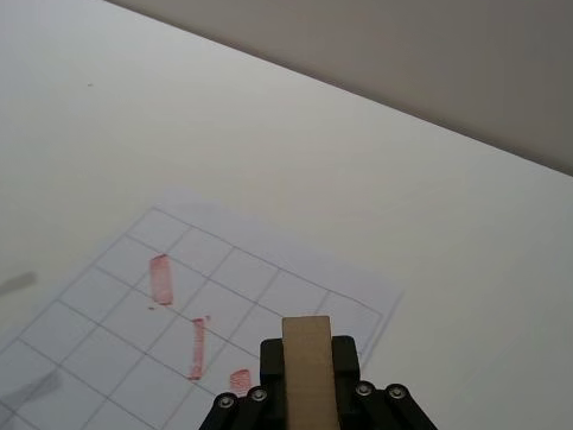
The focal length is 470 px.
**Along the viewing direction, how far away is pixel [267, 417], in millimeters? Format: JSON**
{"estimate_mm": 146}

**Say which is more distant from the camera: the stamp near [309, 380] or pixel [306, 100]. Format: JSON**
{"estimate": "pixel [306, 100]"}

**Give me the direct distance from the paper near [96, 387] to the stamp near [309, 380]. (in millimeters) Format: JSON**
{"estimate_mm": 174}

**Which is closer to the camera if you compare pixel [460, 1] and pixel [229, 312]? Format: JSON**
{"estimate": "pixel [229, 312]"}

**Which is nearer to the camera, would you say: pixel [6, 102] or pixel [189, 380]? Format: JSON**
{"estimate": "pixel [189, 380]"}

